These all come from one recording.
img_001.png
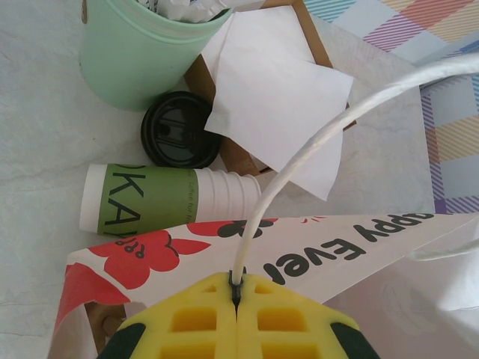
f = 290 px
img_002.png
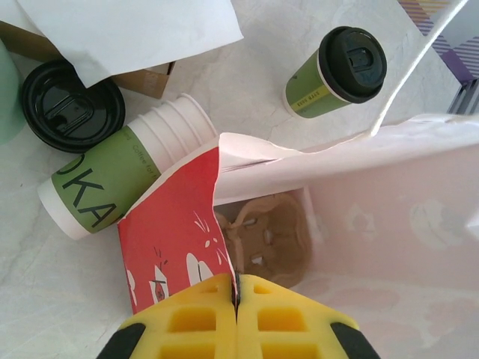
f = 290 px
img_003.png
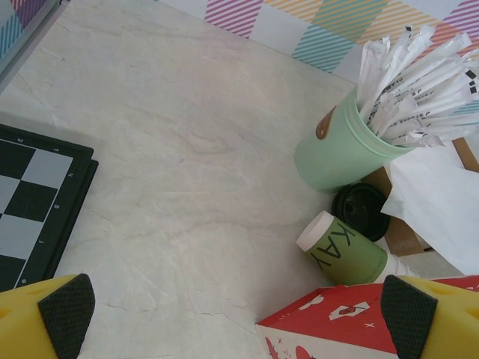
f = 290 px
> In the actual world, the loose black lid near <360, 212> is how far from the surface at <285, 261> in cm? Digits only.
14.3
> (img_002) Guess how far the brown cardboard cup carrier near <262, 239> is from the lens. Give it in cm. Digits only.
34.8
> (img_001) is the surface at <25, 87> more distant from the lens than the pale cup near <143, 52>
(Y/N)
Y
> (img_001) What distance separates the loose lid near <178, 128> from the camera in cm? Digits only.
33.1
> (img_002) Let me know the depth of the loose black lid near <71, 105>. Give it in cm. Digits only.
29.4
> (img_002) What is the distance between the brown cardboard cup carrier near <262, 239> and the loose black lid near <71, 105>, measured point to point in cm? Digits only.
25.1
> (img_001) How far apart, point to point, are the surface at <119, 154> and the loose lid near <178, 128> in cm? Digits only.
7.0
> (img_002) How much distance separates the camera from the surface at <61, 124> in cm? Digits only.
28.7
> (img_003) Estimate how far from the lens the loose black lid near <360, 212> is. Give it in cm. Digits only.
45.2
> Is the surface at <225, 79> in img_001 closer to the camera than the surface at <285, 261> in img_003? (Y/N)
Y
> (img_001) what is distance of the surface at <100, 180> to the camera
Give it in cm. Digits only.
24.6
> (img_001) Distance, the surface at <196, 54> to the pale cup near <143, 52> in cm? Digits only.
4.9
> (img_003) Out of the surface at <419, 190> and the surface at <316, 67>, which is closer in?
surface at <419, 190>
